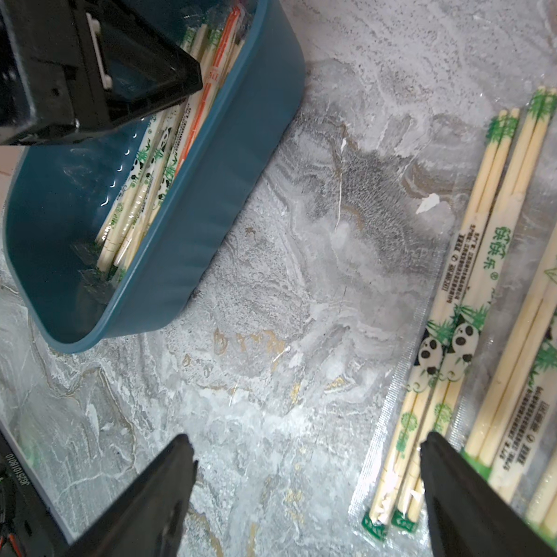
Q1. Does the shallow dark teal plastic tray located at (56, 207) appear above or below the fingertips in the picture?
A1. Above

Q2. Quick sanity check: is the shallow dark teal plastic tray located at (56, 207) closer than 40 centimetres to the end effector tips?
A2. Yes

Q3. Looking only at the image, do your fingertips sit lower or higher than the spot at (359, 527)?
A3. Higher

